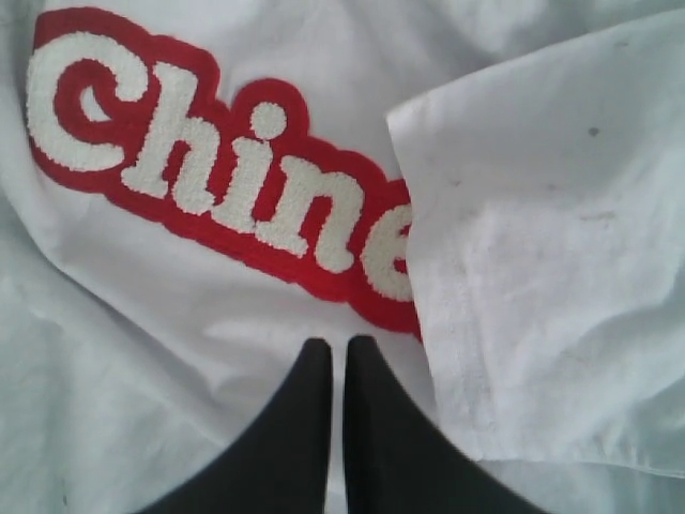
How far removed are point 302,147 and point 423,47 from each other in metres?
0.07

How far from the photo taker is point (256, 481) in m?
0.07

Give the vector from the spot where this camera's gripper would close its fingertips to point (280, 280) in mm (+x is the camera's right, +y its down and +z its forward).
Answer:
(-28, -9, 130)

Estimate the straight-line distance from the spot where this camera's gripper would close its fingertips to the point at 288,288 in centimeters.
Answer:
13.1

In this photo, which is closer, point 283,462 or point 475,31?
point 283,462

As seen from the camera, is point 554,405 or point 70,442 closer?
point 554,405

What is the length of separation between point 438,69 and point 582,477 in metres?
0.18

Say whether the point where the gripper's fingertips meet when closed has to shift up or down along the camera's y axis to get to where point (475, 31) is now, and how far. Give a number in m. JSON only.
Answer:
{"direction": "up", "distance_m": 0.118}

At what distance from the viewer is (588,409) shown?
8.11 inches

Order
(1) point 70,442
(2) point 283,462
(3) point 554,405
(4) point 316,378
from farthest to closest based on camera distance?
(1) point 70,442, (3) point 554,405, (4) point 316,378, (2) point 283,462

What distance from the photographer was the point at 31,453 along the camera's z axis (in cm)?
26.6

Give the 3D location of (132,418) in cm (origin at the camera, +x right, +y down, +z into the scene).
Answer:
(-10.2, 9.1, 25.9)

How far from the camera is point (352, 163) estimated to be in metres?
0.24

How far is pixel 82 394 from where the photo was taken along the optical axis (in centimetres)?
26.8

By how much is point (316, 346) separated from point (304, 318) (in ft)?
0.44

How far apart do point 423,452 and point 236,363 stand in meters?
0.19

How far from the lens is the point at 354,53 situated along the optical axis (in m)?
0.25

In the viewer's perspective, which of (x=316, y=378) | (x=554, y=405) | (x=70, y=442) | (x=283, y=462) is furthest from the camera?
(x=70, y=442)

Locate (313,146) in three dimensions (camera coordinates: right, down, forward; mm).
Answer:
(-13, -40, 248)

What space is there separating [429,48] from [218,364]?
0.572ft

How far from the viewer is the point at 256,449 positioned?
0.07 m

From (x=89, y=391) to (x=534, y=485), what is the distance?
213 mm

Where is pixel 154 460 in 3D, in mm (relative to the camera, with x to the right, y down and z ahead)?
(-89, 109, 254)

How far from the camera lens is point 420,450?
0.244 feet

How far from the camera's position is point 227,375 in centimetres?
24.9

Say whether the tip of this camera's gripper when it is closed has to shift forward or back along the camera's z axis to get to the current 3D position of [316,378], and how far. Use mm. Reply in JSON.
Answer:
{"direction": "back", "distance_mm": 24}

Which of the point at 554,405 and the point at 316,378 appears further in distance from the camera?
the point at 554,405
